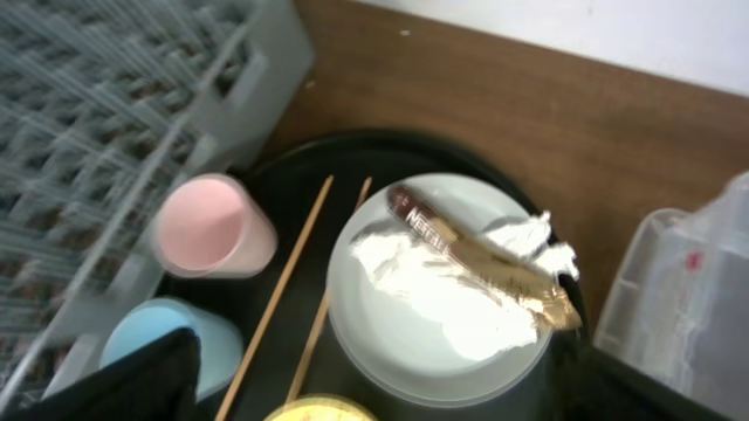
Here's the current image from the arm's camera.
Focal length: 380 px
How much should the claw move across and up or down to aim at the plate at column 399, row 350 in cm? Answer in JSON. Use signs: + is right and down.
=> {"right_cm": 2.3, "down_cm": 16.7}
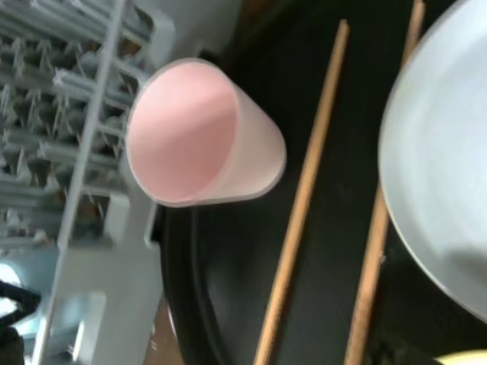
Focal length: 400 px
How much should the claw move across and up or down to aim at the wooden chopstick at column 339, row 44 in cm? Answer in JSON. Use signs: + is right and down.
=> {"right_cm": 9.2, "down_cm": -6.0}
